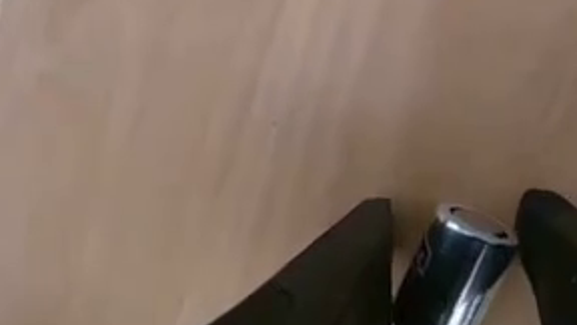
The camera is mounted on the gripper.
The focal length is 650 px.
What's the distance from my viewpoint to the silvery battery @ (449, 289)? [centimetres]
I'd say 8 centimetres.

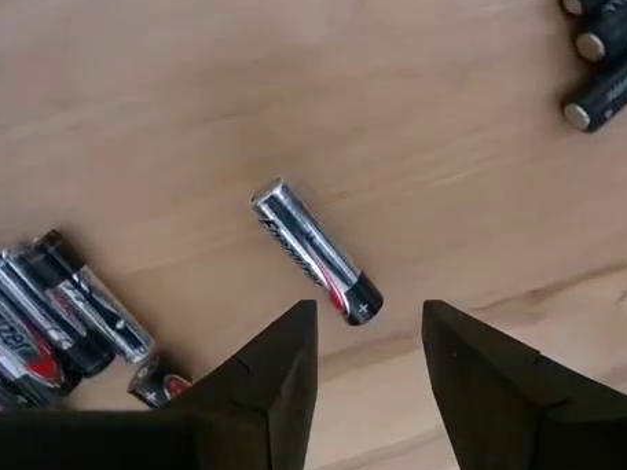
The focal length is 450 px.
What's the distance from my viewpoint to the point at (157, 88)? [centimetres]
I'd say 11 centimetres.

